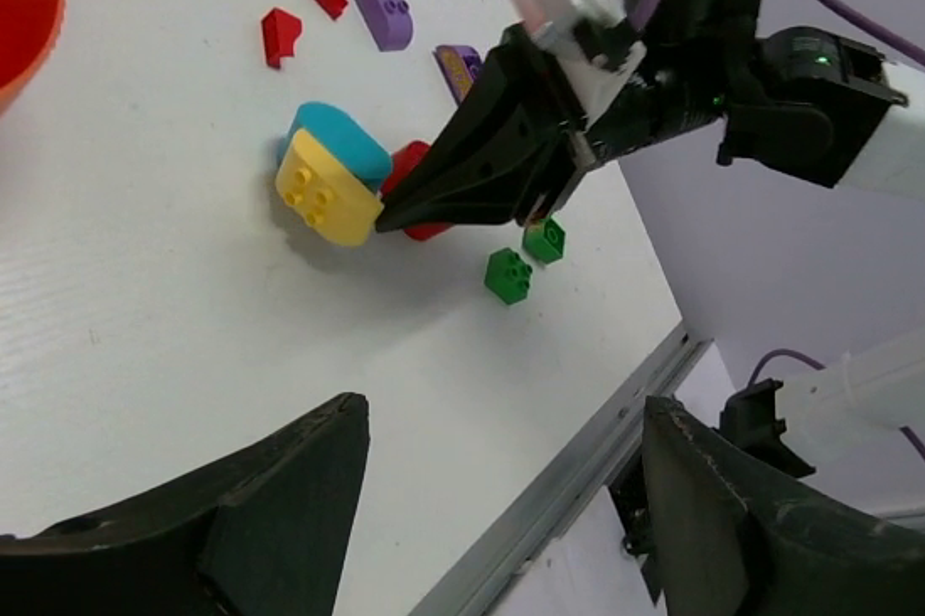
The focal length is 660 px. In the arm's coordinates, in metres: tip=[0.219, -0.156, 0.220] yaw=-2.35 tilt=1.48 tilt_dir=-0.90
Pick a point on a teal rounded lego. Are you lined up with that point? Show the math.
Teal rounded lego: pixel (346, 138)
Where the gripper would land if lowered straight down: (95, 538)
Gap right in the picture ≈ 0.040 m
Gap up in the picture ≈ 0.220 m
Picture right, in the arm's axes = (cos(yaw), sin(yaw)) = (cos(-2.35), sin(-2.35)) = (-0.703, -0.711)
Picture up, in the arm's axes = (-sin(yaw), cos(yaw)) = (0.711, -0.703)
Move = gap right · picture right + gap up · picture up = 0.040 · (-0.703, -0.711) + 0.220 · (0.711, -0.703) = (0.128, -0.183) m
Target = tip + move = (0.219, -0.156) + (0.128, -0.183) = (0.347, -0.339) m
Length of the move = √(0.128² + (-0.183)²) = 0.223 m
Lined up (within 0.02 m)? 0.223 ≥ 0.02, so no
